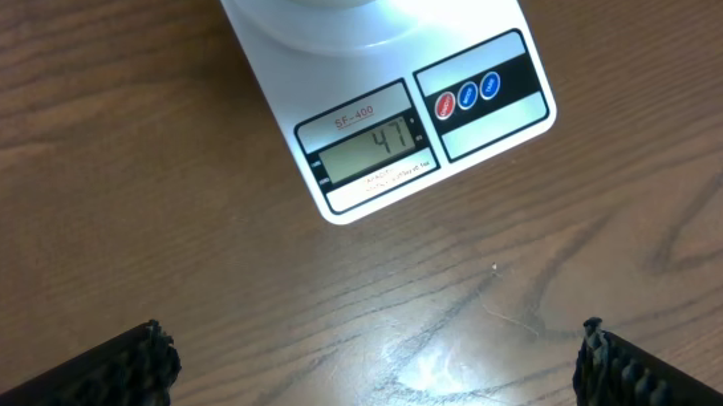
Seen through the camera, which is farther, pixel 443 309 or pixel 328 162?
pixel 443 309

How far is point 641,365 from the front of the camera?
7.6cm

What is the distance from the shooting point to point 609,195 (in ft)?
0.871

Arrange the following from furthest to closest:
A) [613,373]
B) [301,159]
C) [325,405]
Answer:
[325,405] > [301,159] > [613,373]

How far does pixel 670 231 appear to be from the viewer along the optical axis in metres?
0.267

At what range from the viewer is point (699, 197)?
268 millimetres

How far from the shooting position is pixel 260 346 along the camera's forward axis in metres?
0.259

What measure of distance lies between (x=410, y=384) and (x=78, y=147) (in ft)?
0.786

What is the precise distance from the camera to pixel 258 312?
258mm

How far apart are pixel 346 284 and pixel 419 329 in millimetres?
53

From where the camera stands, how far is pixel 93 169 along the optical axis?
253mm

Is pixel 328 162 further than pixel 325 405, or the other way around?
pixel 325 405

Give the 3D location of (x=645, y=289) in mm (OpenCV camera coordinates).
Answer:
(182, 56, 267)

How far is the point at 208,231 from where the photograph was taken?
257 millimetres

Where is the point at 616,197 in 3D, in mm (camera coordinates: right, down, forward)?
(162, -4, 266)

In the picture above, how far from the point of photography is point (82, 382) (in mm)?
72

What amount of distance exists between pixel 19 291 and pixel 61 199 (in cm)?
5.8

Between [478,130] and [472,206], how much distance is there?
47mm

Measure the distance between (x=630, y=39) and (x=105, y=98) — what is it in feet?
1.056

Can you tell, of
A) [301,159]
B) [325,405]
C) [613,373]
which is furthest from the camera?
[325,405]

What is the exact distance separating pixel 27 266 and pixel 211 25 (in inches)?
6.86

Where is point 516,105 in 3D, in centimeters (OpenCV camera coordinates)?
(9.0, -5.7, 24.6)

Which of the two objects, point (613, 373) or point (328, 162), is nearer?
point (613, 373)
